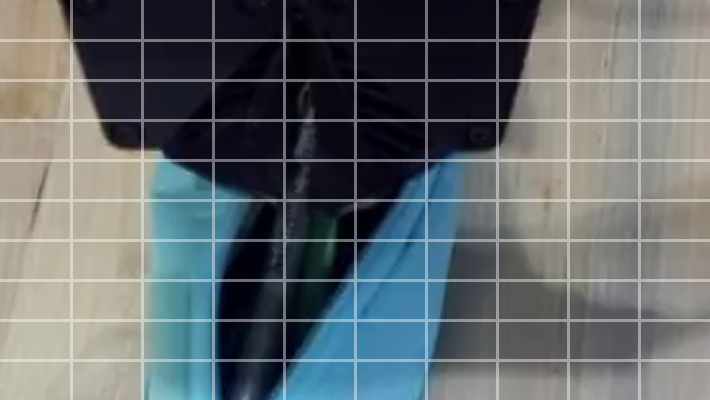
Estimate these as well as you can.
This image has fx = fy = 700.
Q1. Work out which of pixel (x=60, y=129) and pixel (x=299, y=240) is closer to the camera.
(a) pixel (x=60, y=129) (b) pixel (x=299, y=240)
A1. b

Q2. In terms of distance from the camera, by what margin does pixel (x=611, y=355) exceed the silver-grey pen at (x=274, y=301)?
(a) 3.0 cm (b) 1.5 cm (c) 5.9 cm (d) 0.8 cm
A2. c

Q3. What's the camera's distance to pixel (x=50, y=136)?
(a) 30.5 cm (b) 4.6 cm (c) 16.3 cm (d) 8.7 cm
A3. a

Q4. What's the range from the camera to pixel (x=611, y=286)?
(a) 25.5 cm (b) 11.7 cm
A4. a

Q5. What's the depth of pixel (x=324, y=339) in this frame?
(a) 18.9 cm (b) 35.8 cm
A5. a

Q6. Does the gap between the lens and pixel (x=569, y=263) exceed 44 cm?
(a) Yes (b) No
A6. b

